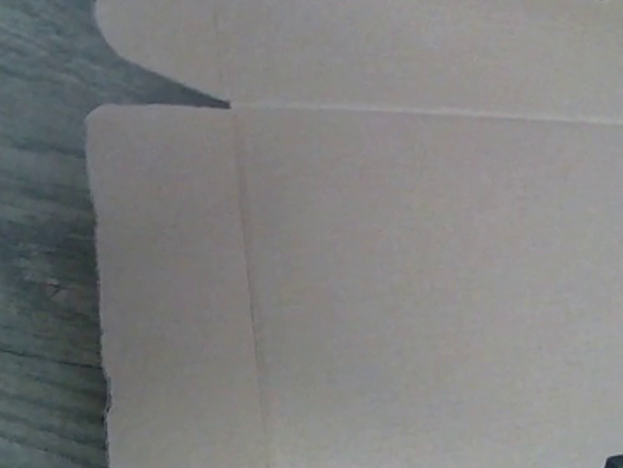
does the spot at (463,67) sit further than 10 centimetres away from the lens yes
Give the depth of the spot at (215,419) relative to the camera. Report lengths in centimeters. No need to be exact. 18 centimetres
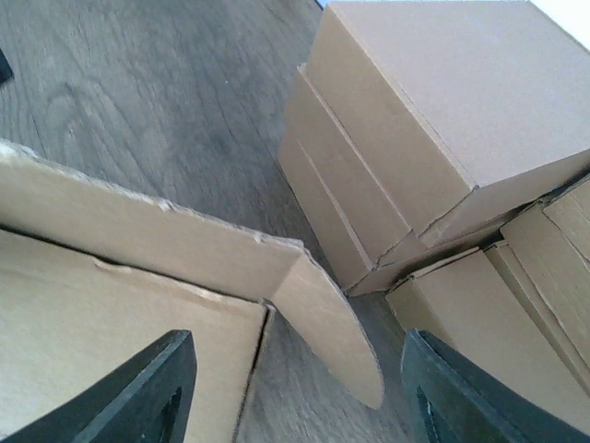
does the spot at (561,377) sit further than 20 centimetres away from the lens yes
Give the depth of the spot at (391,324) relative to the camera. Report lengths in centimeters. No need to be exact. 35 centimetres
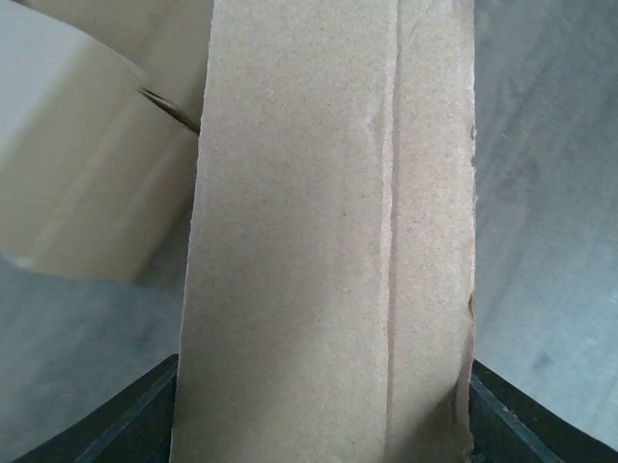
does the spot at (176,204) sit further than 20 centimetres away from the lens yes
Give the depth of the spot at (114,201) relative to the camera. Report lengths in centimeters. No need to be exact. 36 centimetres
